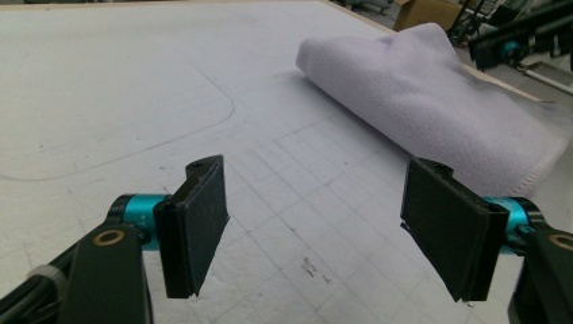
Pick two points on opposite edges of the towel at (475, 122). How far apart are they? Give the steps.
Real span ≈ 17.2 cm
Edges: (343, 38), (549, 169)
Apparent span = √((549 − 343)² + (169 − 38)²) = 244 px
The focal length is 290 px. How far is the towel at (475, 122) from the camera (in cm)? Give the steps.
Depth = focal length × real span / apparent span = 290 × 17.2 / 244 = 20.4 cm
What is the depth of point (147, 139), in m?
0.178
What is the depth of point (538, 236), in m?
0.064
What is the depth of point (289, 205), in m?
0.163
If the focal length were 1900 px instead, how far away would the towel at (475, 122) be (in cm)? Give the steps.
Depth = focal length × real span / apparent span = 1900 × 17.2 / 244 = 133.9 cm
